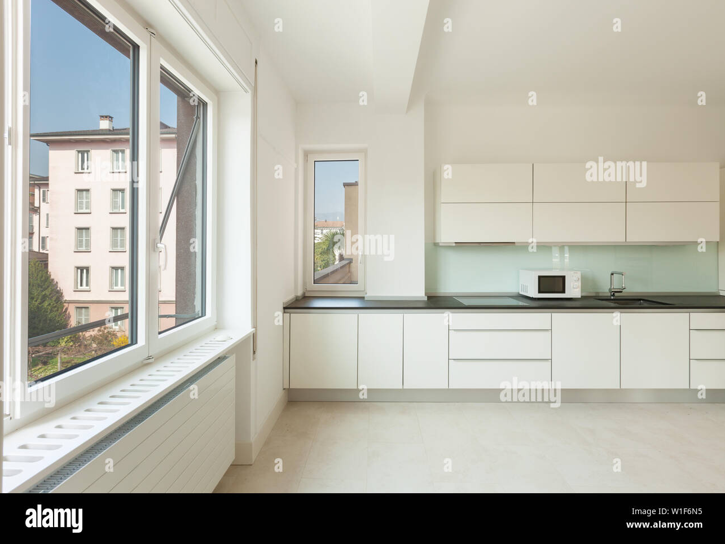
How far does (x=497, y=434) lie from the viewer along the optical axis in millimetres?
2731

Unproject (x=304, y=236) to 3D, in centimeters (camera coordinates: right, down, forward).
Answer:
(-59, -36, 397)

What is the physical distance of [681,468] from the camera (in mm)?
2278

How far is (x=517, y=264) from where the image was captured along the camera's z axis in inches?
152

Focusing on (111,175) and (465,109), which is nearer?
(111,175)

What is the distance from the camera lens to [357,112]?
12.2 feet

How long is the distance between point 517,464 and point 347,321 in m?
1.62

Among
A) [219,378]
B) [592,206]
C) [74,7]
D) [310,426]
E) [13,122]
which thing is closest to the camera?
[13,122]

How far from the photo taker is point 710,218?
346 centimetres

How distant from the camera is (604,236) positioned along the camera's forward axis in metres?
3.50

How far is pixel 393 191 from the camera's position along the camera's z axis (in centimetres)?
363

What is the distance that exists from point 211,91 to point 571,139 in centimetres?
334

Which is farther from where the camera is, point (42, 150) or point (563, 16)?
point (563, 16)

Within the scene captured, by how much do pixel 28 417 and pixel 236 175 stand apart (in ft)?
5.43

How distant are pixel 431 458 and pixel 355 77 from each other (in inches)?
115

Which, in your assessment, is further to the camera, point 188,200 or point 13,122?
point 188,200

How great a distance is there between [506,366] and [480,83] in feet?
7.96

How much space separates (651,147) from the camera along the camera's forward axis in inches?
149

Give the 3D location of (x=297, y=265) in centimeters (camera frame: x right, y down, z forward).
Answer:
(-65, -6, 381)

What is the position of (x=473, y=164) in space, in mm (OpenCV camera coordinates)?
(1025, -996, 3553)

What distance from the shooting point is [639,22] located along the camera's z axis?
7.77 feet

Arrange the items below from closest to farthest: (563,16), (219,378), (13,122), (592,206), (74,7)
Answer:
(13,122), (74,7), (219,378), (563,16), (592,206)

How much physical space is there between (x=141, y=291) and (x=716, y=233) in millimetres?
4565
